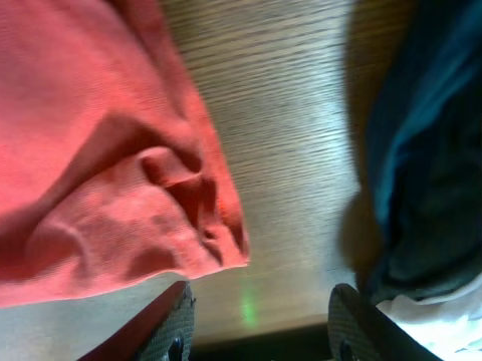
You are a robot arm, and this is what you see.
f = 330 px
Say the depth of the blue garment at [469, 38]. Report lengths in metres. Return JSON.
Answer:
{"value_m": 0.087}
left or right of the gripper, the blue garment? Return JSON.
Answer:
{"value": "right"}
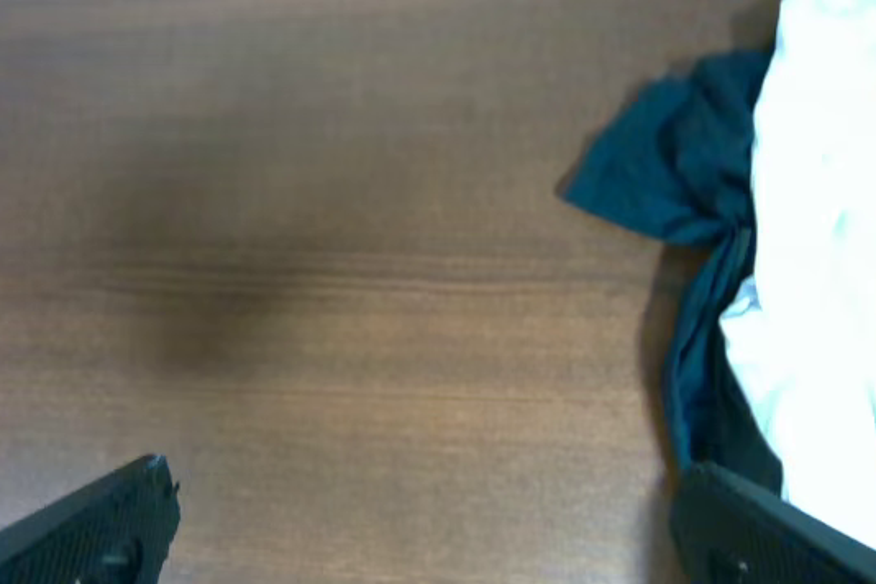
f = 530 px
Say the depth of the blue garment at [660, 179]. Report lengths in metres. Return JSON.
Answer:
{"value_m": 0.375}
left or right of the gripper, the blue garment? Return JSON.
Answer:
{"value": "right"}
